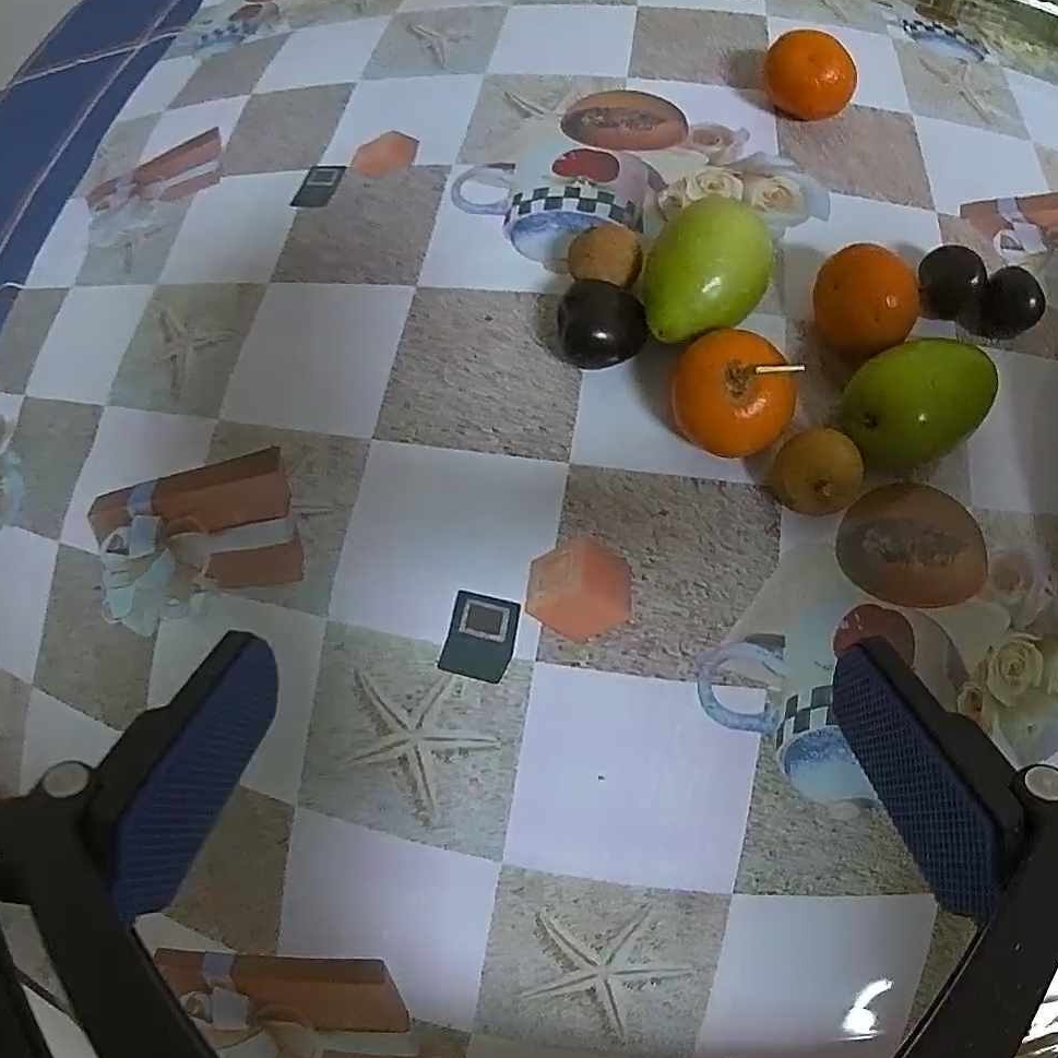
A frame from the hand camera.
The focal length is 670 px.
- To end up at the brownish-yellow fruit seen at x=819, y=467, should the dark fruit seen at x=601, y=320 be nudged left or right?
- right
- left or right: which way does the green fruit seen at x=922, y=394 go to reach the dark fruit seen at x=601, y=320?
- left
- Is the dark fruit seen at x=601, y=320 more than 4.3 centimeters in width? (yes/no)
- no
